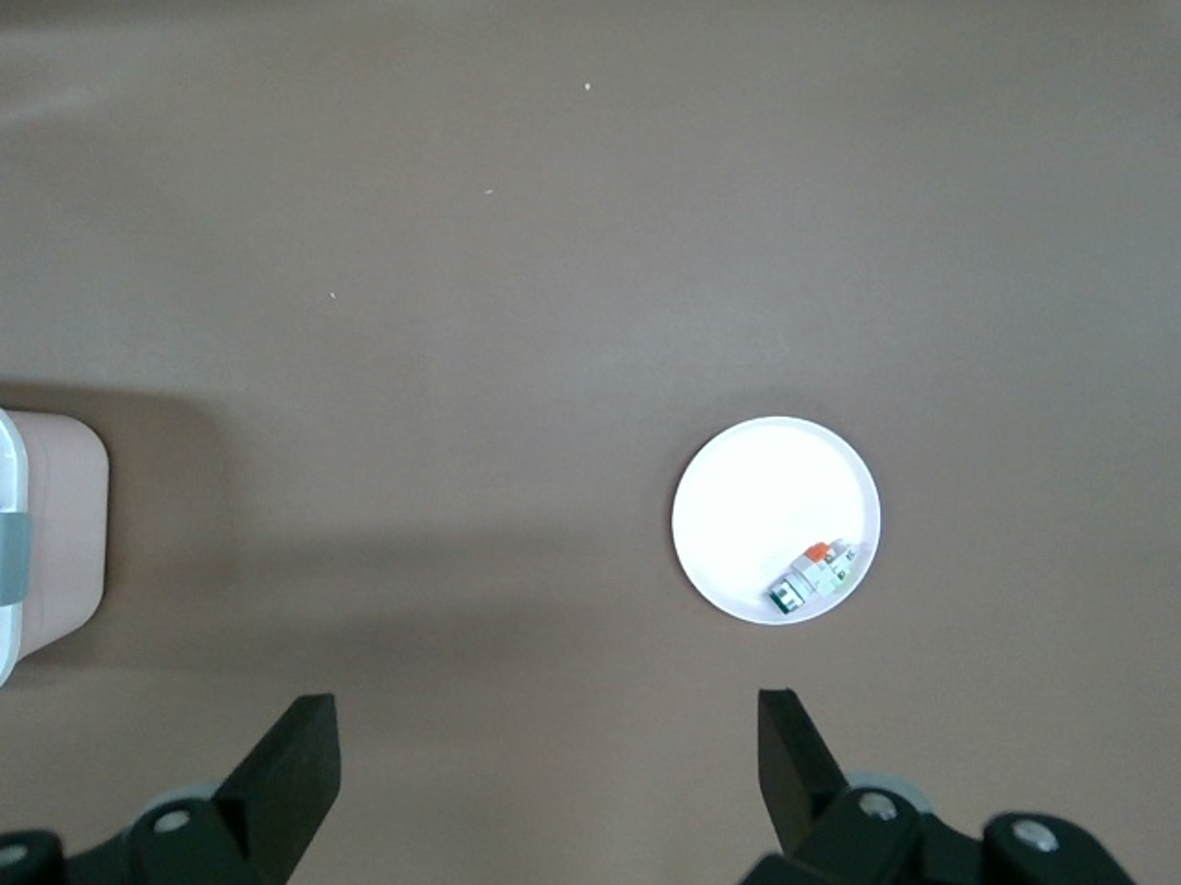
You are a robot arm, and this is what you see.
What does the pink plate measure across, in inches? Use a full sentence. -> The span of the pink plate from edge to edge is 7.3 inches.
